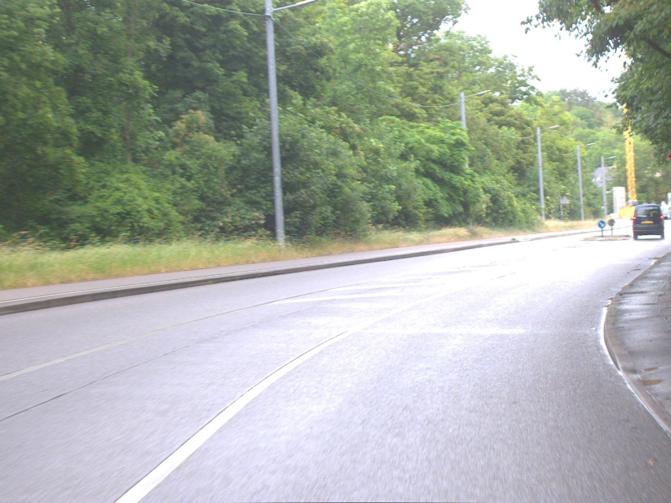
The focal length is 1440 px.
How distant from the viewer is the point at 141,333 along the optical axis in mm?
18542

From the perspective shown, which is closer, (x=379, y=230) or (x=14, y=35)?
(x=14, y=35)

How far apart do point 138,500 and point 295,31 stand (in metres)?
49.3

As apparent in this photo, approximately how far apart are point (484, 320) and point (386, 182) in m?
45.8

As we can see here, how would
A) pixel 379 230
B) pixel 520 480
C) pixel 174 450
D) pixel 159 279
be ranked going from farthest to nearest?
pixel 379 230 → pixel 159 279 → pixel 174 450 → pixel 520 480

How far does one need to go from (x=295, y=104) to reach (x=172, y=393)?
47040 millimetres

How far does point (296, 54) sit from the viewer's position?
5902cm

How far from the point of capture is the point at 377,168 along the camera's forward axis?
67.7 meters

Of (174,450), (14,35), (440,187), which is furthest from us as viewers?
(440,187)

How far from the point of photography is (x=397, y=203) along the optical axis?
66220 millimetres

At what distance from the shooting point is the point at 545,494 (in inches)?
330

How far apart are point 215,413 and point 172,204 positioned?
34080 mm

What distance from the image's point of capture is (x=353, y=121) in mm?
64190

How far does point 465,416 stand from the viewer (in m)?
11.5

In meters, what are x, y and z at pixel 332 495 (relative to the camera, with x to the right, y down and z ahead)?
(-0.02, 1.39, 8.25)

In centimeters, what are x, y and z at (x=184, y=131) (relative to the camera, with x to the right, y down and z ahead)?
(-516, -407, 4899)

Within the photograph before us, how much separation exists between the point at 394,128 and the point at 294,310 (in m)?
54.8

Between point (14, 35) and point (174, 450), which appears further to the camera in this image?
point (14, 35)

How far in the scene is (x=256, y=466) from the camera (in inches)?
360

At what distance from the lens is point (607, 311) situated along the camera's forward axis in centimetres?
2354

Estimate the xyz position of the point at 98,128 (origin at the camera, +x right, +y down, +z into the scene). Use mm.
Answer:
(-7407, -3804, 44972)

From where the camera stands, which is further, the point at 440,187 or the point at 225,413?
the point at 440,187

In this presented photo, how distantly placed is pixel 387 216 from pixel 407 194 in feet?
6.00
